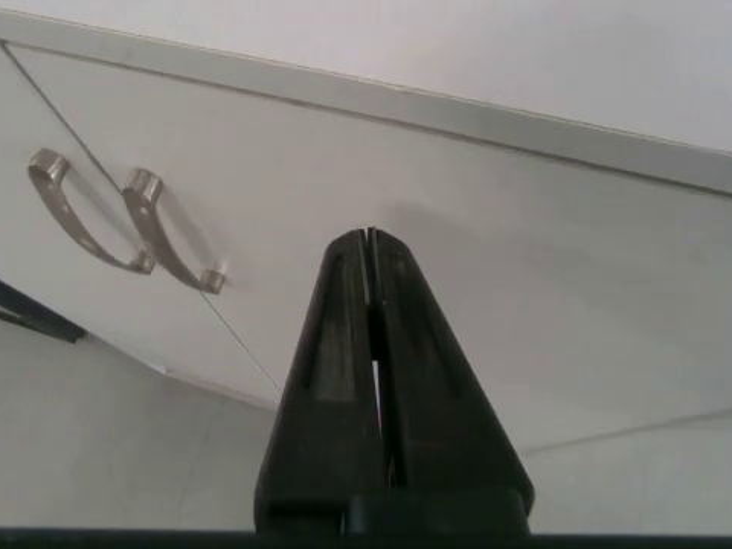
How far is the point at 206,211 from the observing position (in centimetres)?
28.9

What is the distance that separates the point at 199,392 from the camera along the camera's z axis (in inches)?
34.04

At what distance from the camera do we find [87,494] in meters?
0.805

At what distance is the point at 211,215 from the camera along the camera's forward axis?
29.3 cm

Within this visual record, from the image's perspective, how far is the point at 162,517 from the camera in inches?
31.03

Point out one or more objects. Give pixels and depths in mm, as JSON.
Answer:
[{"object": "handles", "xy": [153, 232], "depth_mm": 293}]
